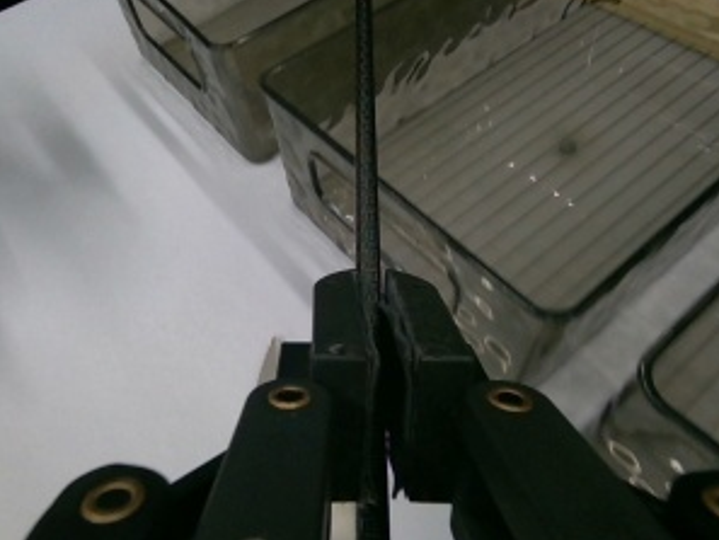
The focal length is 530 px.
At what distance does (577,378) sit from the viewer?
21.6cm

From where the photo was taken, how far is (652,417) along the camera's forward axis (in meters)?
0.140

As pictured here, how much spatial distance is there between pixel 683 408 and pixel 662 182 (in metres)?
0.116

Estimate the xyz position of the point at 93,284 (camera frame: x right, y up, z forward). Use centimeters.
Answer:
(-13.6, -0.7, 25.8)

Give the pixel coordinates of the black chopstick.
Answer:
(364, 129)

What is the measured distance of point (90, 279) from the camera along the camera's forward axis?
0.259m

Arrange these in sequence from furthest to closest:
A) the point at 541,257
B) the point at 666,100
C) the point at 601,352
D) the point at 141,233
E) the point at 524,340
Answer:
the point at 666,100 → the point at 141,233 → the point at 541,257 → the point at 601,352 → the point at 524,340

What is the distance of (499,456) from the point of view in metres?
0.062

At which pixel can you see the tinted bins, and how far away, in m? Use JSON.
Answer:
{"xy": [579, 153], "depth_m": 0.283}

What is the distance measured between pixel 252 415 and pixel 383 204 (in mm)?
127

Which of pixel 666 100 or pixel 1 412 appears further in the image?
pixel 666 100

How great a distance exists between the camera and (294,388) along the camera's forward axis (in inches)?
2.87

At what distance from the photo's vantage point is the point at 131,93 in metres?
0.339

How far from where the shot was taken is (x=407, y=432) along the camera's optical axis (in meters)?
0.078

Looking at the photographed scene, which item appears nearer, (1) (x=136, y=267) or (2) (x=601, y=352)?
(2) (x=601, y=352)

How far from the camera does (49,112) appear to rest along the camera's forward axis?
1.097 ft

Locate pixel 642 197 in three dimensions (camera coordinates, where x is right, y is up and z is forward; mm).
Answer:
(136, 35, 265)

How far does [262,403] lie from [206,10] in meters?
0.379

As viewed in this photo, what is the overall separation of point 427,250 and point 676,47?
24.9 cm
